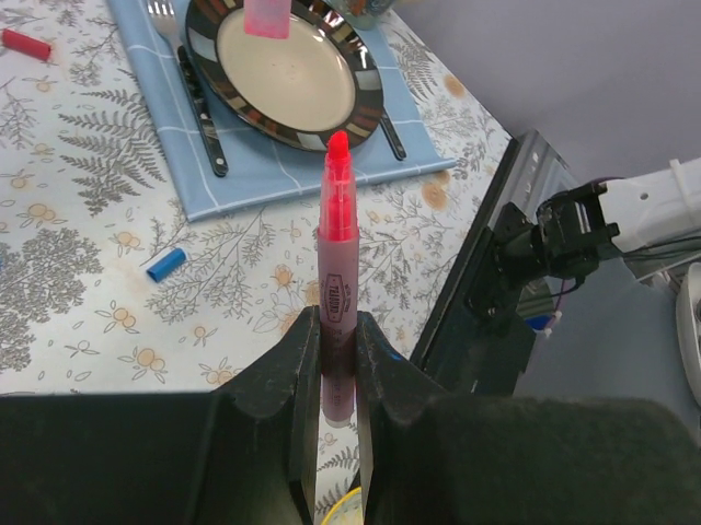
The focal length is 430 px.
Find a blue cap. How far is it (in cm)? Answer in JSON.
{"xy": [176, 257], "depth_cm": 34.0}
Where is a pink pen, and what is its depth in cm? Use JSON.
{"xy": [340, 234], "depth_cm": 10.7}
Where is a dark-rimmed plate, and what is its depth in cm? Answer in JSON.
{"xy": [308, 86], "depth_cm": 46.9}
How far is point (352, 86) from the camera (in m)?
0.498
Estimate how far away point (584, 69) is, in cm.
61.6
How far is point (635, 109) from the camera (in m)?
0.623
